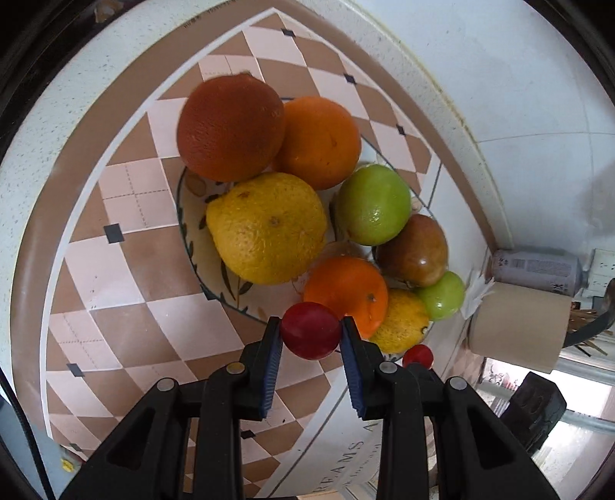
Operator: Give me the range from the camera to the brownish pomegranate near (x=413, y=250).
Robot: 16.7 centimetres
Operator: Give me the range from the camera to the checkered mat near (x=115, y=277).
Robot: 12.0 centimetres
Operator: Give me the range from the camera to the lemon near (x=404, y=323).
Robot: 16.8 centimetres
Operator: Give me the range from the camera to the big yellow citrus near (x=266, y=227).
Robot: 10.0 centimetres
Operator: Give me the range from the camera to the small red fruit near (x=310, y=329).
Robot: 10.6 centimetres
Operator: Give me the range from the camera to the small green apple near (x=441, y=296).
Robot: 19.3 centimetres
